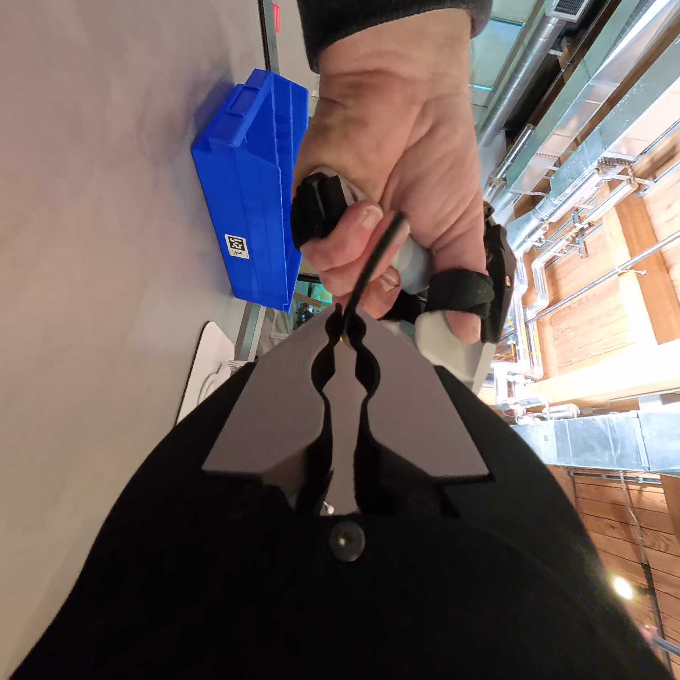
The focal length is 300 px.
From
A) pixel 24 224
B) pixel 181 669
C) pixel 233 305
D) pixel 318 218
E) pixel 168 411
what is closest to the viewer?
pixel 181 669

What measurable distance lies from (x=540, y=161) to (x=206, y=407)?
14.105 feet

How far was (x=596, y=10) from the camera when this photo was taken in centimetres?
311.3

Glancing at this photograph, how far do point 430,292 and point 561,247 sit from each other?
369.6cm

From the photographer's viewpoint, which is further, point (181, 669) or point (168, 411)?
point (168, 411)

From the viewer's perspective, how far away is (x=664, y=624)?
204.4 centimetres

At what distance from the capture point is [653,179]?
2.546 metres

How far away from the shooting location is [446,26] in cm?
12.1

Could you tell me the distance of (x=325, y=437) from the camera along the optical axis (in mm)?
72

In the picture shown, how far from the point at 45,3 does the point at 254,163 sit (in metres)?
0.175

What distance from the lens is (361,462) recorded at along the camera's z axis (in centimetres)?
8.0

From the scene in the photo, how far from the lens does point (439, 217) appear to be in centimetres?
14.8

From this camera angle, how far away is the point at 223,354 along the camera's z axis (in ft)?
1.735

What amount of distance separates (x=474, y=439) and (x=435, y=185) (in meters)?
0.123

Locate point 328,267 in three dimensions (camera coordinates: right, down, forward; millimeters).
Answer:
(-6, -37, 150)

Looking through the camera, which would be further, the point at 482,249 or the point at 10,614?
the point at 10,614

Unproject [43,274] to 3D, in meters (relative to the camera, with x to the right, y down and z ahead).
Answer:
(-0.186, -0.042, 0.188)

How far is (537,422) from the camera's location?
7.694 ft

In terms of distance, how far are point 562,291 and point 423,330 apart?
417.0 cm

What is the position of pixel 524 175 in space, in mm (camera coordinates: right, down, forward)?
(2116, -1897, 3344)

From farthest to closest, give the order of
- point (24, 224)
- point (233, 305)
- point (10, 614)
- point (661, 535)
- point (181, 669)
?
point (661, 535), point (233, 305), point (10, 614), point (24, 224), point (181, 669)

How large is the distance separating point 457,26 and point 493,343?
14.7 centimetres
